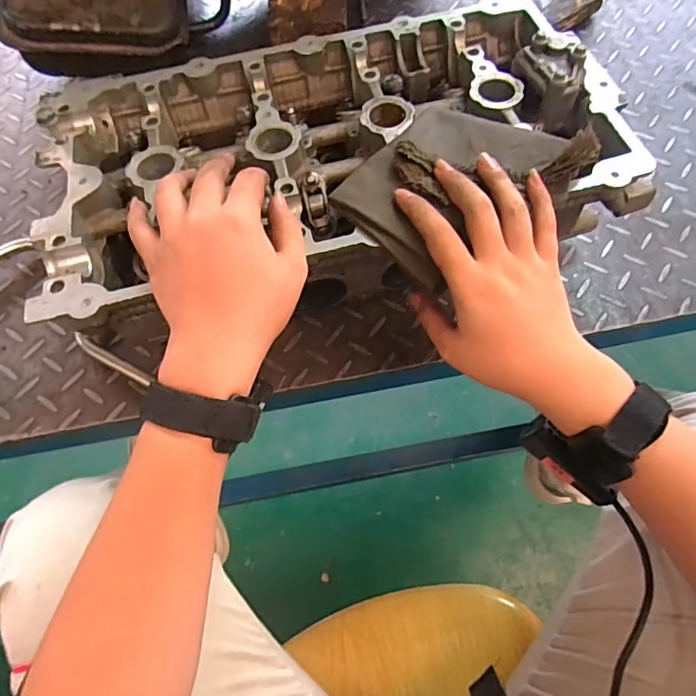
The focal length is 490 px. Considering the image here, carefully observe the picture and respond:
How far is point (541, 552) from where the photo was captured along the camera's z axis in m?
0.934

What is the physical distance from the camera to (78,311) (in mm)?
325

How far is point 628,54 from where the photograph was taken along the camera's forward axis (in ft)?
1.830

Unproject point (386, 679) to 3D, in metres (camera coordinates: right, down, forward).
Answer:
(0.042, 0.356, 0.539)

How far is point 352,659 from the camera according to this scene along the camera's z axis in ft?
1.803

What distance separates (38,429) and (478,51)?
491 millimetres

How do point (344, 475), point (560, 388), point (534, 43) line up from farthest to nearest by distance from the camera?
point (344, 475) > point (534, 43) > point (560, 388)

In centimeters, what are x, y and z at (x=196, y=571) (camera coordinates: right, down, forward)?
(-8.7, 12.8, 29.0)

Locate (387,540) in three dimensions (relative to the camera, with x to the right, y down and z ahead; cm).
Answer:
(7.6, 36.6, 94.7)

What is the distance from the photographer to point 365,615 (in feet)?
1.875

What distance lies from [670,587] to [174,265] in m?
0.385

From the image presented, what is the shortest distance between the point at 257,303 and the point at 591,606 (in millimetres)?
339

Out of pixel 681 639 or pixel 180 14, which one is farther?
pixel 180 14

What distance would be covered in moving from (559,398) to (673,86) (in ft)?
1.528

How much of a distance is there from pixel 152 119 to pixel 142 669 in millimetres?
377

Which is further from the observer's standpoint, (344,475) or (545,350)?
(344,475)

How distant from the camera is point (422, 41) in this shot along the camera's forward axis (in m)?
0.439

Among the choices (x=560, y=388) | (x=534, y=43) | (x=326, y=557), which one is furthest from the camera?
(x=326, y=557)

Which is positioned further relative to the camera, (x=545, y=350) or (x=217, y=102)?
(x=217, y=102)

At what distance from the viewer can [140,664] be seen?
25.5cm

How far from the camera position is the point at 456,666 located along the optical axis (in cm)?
54.0

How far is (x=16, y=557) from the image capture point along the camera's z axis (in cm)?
32.7

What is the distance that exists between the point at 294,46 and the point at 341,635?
0.602m
